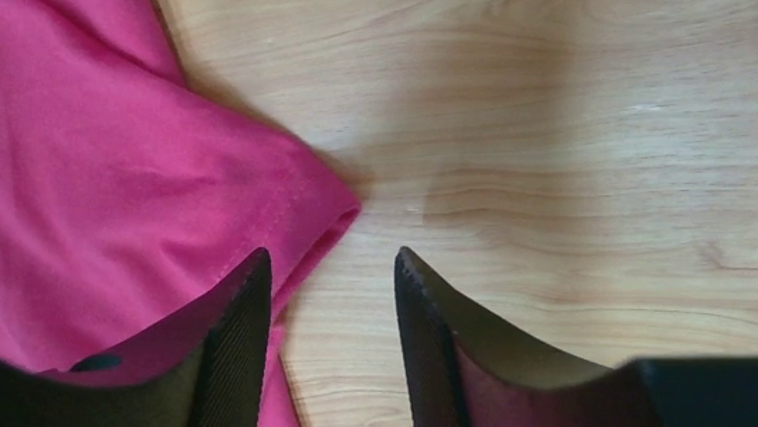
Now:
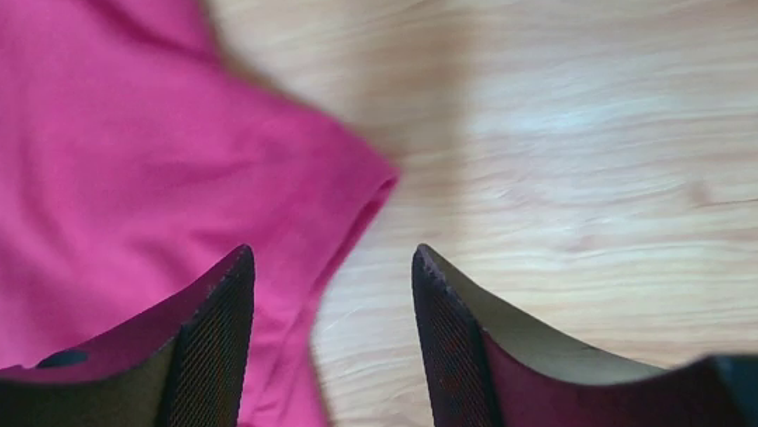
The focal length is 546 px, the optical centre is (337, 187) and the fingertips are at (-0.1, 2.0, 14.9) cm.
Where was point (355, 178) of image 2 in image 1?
[315, 203]
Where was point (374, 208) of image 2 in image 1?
[333, 236]
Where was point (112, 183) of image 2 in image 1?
[90, 189]
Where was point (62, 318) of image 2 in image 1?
[56, 309]
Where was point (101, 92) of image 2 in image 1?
[75, 101]
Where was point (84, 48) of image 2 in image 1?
[56, 58]
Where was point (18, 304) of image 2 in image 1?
[16, 293]
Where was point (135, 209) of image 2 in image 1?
[110, 216]
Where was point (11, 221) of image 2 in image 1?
[9, 216]
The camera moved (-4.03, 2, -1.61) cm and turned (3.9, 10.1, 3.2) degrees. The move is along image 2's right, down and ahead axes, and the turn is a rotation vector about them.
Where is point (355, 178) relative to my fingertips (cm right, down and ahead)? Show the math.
Match in image 1: (315, 203)
Lens distortion: small
Without the rotation = (315, 203) rotated by (-3.9, -10.1, -3.2) degrees = (219, 245)
Parallax in x = 219 − 355 = -136 px
Pixels from centre = 219 − 337 = -118 px
Depth = (focal length × move right − pixels from centre × move ahead) ÷ parallax = (546 × (-4.03) − (-118) × (-1.61)) ÷ (-136) = (-2200.38 − 189.98) ÷ (-136) = -2390.36 ÷ (-136) = 17.6 cm
Right of the camera = (x − centre x) × depth ÷ focal length = (355 − 337) × 17.6 ÷ 546 = 0.6 cm
Down from the camera = (y − centre y) × depth ÷ focal length = (178 − 187) × 17.6 ÷ 546 = -0.3 cm
From the fingertips = (right, down, depth) − fingertips = (0.6, -0.3, 17.6) − (-0.1, 2.0, 14.9) = (0.7, -2.3, 2.7) cm
Between the fingers? no
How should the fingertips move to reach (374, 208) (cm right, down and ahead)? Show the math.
Match in image 1: (333, 236)
Lens distortion: small
Without the rotation = (333, 236) rotated by (-3.9, -10.1, -3.2) degrees = (239, 278)
Parallax in x = 239 − 374 = -135 px
Pixels from centre = 239 − 337 = -98 px
Depth = (focal length × move right − pixels from centre × move ahead) ÷ parallax = (546 × (-4.03) − (-98) × (-1.61)) ÷ (-135) = (-2200.38 − 157.78) ÷ (-135) = -2358.16 ÷ (-135) = 17.5 cm
Right of the camera = (x − centre x) × depth ÷ focal length = (374 − 337) × 17.5 ÷ 546 = 1.2 cm
Down from the camera = (y − centre y) × depth ÷ focal length = (208 − 187) × 17.5 ÷ 546 = 0.7 cm
From the fingertips = (right, down, depth) − fingertips = (1.2, 0.7, 17.5) − (-0.1, 2.0, 14.9) = (1.3, -1.3, 2.6) cm
Between the fingers? no
